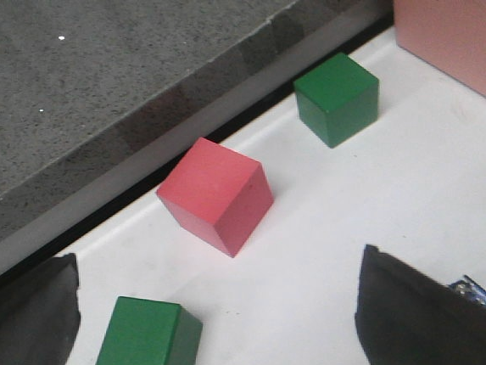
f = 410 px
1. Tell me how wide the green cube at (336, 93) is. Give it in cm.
6.9cm
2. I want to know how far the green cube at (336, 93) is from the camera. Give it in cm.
33.3cm
